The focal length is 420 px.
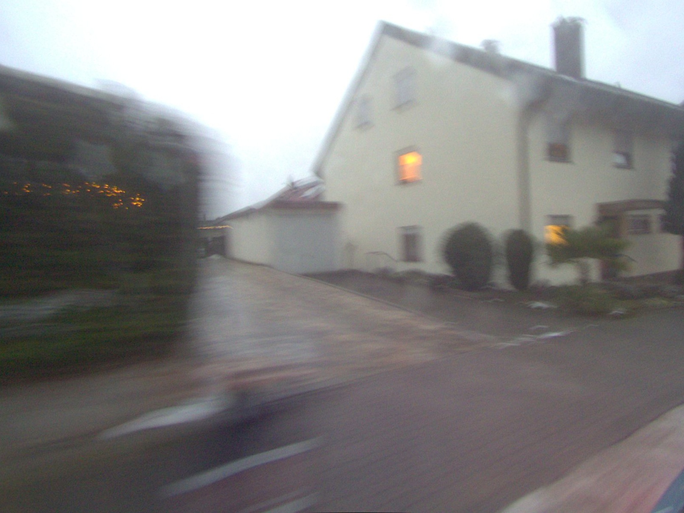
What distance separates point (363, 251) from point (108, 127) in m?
15.9

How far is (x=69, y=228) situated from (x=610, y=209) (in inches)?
589

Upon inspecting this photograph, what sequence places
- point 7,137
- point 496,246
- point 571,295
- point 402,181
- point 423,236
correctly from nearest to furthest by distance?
1. point 7,137
2. point 571,295
3. point 496,246
4. point 423,236
5. point 402,181

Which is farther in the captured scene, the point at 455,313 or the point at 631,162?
the point at 631,162

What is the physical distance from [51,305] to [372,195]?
1554 centimetres

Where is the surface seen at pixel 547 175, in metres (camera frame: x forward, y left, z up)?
(12.00, -5.97, 2.27)

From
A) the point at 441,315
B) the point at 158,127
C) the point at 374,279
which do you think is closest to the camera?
the point at 158,127

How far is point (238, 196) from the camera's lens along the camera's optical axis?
4991mm

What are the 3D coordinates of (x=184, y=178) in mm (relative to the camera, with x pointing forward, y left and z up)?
(3817, 1386, 663)

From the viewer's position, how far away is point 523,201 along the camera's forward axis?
11475mm

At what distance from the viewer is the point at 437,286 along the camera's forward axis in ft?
37.8

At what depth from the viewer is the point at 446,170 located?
13994 millimetres

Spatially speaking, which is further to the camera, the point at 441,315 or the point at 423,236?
the point at 423,236

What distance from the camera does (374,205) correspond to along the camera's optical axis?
706 inches

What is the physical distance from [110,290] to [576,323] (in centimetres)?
731

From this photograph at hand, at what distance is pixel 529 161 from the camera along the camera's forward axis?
11.6 metres

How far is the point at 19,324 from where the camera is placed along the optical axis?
3.02 metres

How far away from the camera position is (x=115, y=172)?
10.8 ft

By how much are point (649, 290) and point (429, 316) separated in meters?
6.47

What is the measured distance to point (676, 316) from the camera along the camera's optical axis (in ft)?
27.6

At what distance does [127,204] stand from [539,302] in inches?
332

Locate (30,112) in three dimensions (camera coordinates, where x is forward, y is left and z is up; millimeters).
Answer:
(2975, 2109, 941)

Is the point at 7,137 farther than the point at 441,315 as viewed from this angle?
No
